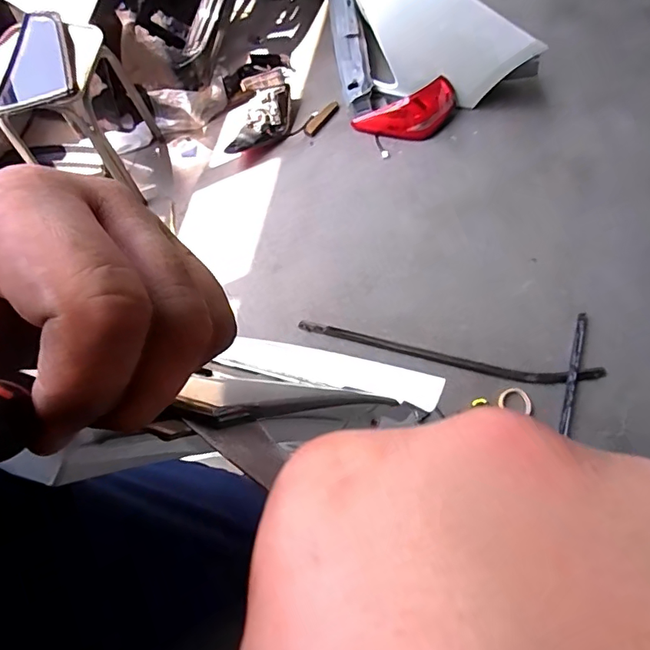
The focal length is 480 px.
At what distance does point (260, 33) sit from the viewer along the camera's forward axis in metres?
1.999

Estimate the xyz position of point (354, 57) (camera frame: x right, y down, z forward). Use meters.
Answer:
(0.109, -0.985, 1.762)

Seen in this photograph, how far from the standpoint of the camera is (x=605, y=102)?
1782 millimetres

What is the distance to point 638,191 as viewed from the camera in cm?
172.9

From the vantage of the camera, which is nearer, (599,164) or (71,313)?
(71,313)

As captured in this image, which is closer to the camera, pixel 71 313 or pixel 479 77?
pixel 71 313

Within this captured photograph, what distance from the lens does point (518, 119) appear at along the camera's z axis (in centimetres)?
176.3

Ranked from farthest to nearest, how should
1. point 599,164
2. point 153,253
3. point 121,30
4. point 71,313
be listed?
point 599,164 → point 121,30 → point 153,253 → point 71,313

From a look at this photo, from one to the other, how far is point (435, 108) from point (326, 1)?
799mm

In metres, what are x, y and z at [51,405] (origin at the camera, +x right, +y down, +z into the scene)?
(-0.064, 0.019, 0.112)

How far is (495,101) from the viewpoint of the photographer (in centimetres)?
172.3

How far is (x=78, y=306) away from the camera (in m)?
0.105

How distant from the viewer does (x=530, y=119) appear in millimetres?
1765

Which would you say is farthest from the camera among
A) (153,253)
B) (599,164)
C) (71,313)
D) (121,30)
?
(599,164)

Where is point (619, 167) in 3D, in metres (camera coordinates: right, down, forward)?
(1.086, -0.582, 1.767)

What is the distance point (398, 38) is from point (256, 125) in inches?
23.30

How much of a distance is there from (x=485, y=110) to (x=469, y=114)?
6.2cm

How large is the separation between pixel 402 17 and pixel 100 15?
3.281ft

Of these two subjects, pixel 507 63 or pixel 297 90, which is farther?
pixel 297 90

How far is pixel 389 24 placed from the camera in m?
1.695

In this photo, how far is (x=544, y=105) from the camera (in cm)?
170.9

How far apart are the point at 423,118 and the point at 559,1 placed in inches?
26.20
